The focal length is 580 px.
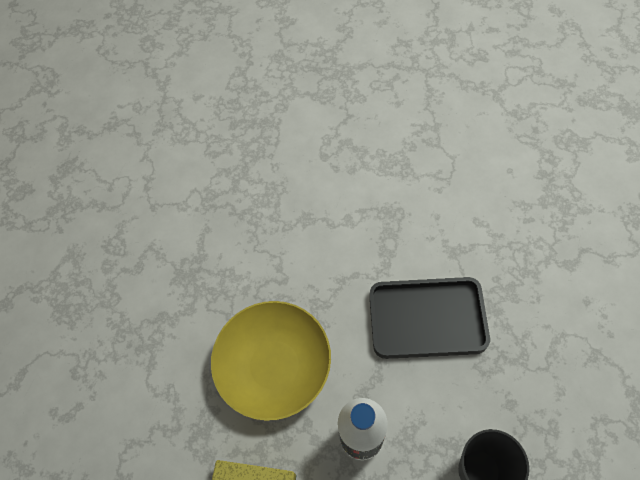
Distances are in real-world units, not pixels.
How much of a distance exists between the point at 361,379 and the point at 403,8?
0.806 metres

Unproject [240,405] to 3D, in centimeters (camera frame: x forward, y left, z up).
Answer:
(87.5, 11.9, -24.8)

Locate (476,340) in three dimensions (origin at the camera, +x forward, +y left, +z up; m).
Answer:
(0.929, -0.249, -0.160)

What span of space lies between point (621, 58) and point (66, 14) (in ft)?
3.899

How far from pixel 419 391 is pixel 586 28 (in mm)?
838

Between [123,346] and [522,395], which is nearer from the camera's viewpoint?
[522,395]

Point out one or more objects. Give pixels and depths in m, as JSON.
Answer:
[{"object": "tray", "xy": [428, 318], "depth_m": 0.949}]

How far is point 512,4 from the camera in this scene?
1.249 meters

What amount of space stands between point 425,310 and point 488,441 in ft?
0.750

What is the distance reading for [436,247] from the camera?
1008 millimetres

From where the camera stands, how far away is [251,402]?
89.1 cm

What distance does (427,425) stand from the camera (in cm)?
87.9

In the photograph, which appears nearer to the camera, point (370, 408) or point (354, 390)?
point (370, 408)

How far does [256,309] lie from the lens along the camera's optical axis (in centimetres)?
93.4

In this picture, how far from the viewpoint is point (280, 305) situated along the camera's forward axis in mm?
932

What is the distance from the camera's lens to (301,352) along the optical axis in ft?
3.064

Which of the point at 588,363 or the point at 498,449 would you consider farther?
the point at 588,363

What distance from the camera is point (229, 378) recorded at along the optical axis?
0.906 m
